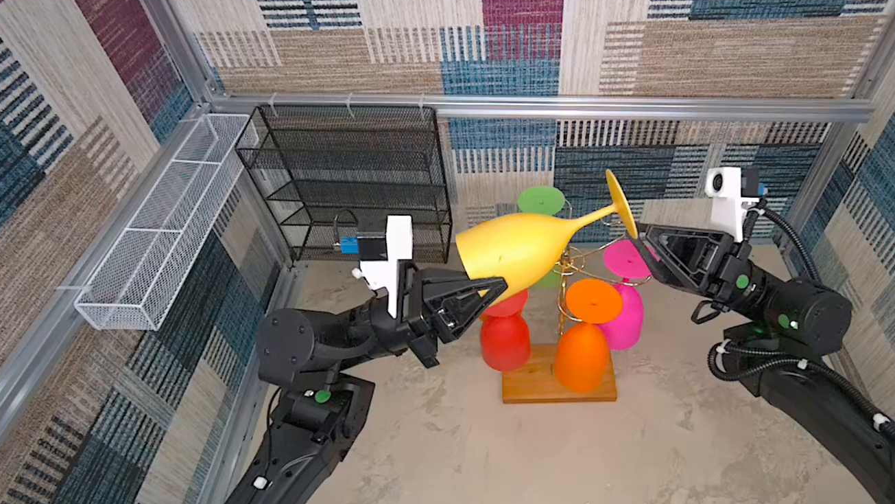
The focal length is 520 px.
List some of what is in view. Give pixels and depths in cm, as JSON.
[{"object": "wooden rack base", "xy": [536, 381], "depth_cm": 99.3}, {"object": "black wire mesh shelf", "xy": [310, 169], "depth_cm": 109.9}]
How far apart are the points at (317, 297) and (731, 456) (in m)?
0.89
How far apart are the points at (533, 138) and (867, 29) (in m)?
0.61
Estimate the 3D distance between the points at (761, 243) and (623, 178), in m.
0.40
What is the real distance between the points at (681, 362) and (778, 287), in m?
0.51
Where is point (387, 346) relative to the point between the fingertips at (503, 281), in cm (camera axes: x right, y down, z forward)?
-11.5, 6.5, 0.2
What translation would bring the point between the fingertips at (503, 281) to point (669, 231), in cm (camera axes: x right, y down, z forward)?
17.0, -5.2, 1.7
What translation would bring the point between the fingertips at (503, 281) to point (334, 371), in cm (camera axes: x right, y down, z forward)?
-15.9, 8.6, -2.3
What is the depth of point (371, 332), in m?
0.51
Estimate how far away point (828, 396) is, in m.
0.53
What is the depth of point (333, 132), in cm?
103.3
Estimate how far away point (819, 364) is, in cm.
56.6
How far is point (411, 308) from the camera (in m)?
0.48
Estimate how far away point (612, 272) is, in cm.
72.2
